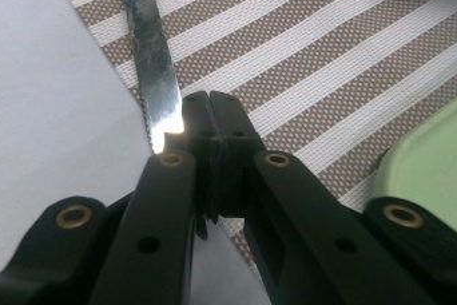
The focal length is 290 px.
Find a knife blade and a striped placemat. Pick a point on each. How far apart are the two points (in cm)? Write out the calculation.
Knife blade: pixel (162, 99), depth ≈ 11.1 cm
Striped placemat: pixel (341, 58), depth ≈ 12.2 cm
Offset across the image ≈ 7.7 cm
Depth offset = 12.2 - 11.1 = 1.1 cm
Total distance = √(offset across the image² + depth offset²) = √(7.7² + 1.1²) = 7.8 cm
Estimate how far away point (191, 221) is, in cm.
6.5
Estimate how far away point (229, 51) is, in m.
0.121
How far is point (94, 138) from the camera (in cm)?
10.8
